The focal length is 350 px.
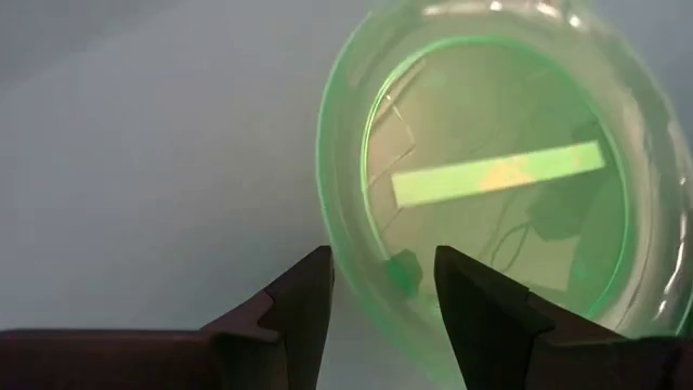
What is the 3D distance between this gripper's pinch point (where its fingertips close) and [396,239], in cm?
1.7

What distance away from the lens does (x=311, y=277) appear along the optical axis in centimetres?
8.0

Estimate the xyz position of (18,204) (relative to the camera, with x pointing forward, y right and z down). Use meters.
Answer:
(0.093, -0.089, 0.001)

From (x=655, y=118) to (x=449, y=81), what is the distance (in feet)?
0.331

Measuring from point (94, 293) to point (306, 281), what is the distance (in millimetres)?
63

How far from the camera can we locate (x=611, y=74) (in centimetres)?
15.3

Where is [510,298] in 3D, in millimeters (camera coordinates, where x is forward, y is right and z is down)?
(71, 33, 20)

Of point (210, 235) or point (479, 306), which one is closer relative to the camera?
point (479, 306)

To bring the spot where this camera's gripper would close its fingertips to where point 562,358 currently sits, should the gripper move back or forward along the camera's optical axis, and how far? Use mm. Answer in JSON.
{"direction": "back", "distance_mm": 58}

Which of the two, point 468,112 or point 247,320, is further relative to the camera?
point 468,112

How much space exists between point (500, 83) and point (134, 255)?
144 millimetres

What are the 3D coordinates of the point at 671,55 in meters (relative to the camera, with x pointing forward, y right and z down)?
(0.168, 0.156, -0.069)

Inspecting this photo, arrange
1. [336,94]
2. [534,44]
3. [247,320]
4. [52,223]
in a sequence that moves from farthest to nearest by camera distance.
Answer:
[534,44] > [336,94] > [52,223] > [247,320]

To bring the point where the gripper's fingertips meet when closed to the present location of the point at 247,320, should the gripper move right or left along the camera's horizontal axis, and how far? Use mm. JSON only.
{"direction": "left", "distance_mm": 28}

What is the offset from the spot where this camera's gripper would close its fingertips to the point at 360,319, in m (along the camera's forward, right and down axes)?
(0.006, -0.007, 0.021)

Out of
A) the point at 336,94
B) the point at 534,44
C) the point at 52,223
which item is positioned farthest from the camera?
the point at 534,44

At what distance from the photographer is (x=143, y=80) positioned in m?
0.107

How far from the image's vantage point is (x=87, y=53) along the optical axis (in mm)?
104

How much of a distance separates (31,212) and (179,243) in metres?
0.038

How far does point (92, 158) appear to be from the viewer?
0.327ft

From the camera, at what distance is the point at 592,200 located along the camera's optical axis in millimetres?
145

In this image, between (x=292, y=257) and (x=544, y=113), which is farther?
(x=544, y=113)

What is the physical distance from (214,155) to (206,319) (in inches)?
1.92

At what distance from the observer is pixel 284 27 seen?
0.121m

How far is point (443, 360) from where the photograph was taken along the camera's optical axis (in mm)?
121

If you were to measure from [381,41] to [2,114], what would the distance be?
0.119m

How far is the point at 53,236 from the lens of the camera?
0.309ft
